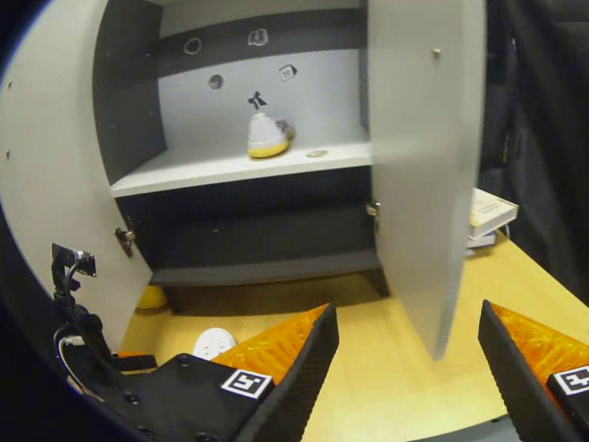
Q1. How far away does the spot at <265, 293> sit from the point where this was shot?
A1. It's roughly 23.5 inches from the lens.

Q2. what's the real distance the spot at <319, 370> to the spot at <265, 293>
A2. The distance is about 19.6 inches.

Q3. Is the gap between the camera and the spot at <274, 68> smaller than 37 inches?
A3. Yes

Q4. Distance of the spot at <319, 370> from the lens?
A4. Roughly 4.5 inches.

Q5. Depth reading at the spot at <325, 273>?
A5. Roughly 18.2 inches.

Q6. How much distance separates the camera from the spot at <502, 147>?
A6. I'd say 29.1 inches.

